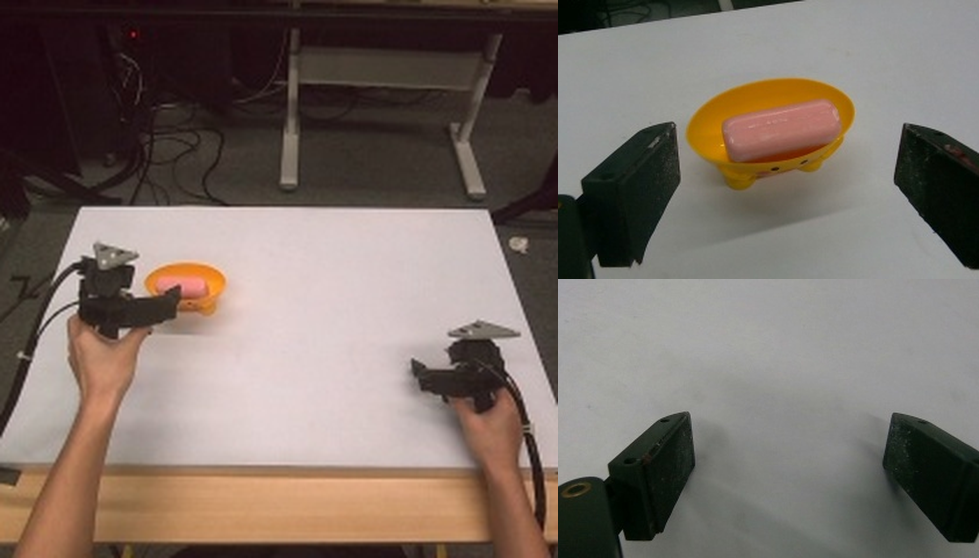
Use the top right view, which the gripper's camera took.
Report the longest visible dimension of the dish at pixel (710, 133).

12.4 cm

